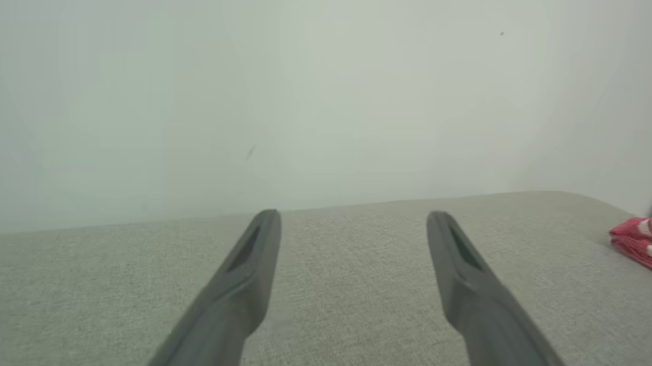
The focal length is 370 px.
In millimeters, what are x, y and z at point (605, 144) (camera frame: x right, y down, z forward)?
(578, -82, 721)

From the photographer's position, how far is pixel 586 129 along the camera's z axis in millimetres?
691

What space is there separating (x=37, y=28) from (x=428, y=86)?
0.47m

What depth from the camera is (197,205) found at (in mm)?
468

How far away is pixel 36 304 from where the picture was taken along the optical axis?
6.79 inches

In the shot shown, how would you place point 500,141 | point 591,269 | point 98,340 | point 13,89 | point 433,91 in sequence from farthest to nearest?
point 500,141
point 433,91
point 13,89
point 591,269
point 98,340

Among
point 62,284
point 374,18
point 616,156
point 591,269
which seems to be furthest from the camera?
point 616,156

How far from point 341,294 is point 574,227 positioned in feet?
1.02

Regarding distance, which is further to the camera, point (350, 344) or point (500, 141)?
point (500, 141)

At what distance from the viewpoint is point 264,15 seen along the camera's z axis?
1.387ft

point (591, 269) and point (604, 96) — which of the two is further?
point (604, 96)

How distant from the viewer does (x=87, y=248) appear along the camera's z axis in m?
0.23

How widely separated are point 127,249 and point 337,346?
150 mm

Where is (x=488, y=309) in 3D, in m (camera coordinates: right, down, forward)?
(0.032, 0.025, 0.068)

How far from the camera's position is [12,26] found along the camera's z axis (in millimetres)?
337

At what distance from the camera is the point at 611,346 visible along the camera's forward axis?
0.642ft

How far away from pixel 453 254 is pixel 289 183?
437 millimetres

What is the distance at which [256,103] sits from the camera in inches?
17.89

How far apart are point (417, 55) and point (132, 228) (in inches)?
16.99

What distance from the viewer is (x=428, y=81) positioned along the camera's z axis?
1.788 ft

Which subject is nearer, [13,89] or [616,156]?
[13,89]

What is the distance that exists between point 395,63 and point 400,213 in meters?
0.25

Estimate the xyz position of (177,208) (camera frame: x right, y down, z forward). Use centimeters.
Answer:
(-18.3, 3.2, 45.8)
